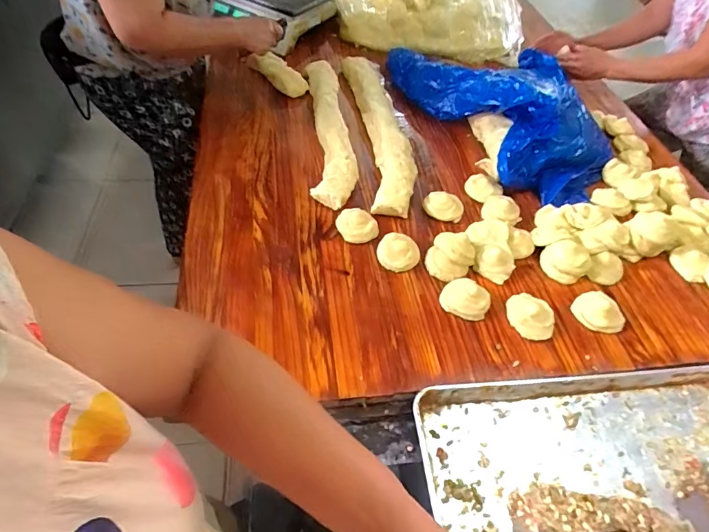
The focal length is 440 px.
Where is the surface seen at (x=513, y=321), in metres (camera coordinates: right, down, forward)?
(0.280, 0.097, 0.775)

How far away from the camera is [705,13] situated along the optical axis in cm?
112.9

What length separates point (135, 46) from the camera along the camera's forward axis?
3.112 feet

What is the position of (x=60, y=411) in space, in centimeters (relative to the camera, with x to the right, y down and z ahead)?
(-14.2, 7.0, 21.6)

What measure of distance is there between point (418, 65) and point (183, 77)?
2.074 ft

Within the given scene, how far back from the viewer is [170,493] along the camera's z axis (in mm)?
286

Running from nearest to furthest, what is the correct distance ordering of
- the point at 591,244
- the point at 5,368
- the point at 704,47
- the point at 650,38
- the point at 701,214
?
the point at 5,368 < the point at 591,244 < the point at 701,214 < the point at 704,47 < the point at 650,38

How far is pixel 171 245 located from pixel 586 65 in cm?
151.9

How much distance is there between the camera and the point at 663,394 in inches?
29.69

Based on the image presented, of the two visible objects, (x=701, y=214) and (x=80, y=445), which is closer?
(x=80, y=445)

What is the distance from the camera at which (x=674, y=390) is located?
0.759 m

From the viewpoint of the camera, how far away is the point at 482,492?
2.066ft

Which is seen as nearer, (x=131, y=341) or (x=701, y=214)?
(x=131, y=341)

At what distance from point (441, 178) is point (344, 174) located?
11.05 inches

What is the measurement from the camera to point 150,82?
1.019 m

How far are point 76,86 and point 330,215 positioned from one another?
699 millimetres

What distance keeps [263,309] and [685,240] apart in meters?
0.912

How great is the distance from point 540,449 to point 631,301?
1.173ft

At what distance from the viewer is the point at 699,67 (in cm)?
119.5

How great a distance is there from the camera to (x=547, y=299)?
32.61 inches

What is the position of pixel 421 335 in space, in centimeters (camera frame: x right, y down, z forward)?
(11.6, 11.9, 75.9)

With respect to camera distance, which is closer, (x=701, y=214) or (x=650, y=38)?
(x=701, y=214)

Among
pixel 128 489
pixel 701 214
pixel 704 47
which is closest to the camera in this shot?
pixel 128 489
